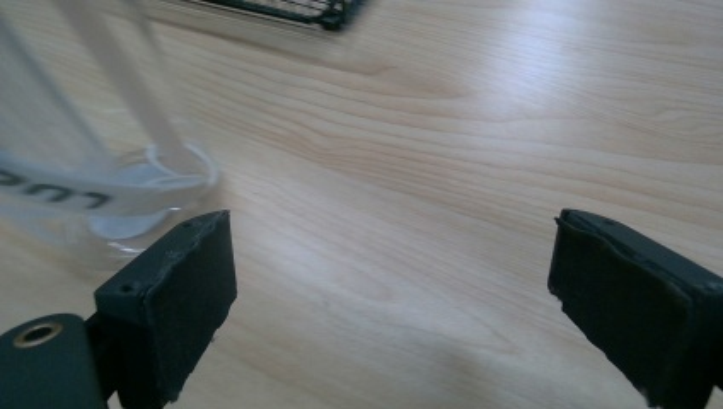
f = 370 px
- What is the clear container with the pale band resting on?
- A light wood-grain surface
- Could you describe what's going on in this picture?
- Two dark gripper fingers reach in from the lower corners over a pale wood-grain surface. A blurry see-through container with a whitish band and dark lettering stands at the left, and part of a black mesh object shows at the top edge.
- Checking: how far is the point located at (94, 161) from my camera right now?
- 18.4 centimeters.
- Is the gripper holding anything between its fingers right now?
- No, nothing is between them
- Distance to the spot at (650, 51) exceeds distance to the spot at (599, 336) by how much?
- 15.0 centimeters.
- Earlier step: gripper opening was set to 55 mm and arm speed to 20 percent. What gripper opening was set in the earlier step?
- 55 mm
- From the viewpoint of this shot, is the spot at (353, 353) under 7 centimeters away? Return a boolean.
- False
